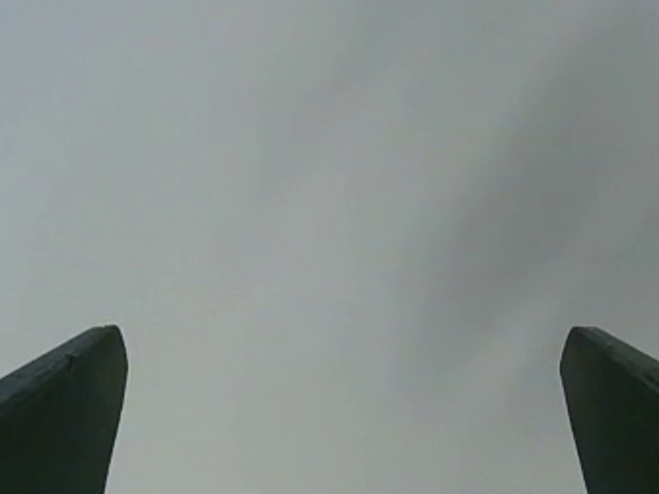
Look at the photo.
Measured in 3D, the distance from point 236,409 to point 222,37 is 17.4 centimetres.
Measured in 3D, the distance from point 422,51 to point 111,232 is 17.2 centimetres.
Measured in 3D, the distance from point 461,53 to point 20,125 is 22.5 centimetres.
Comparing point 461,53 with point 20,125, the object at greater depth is point 20,125.
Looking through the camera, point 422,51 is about 33.2 centimetres away.
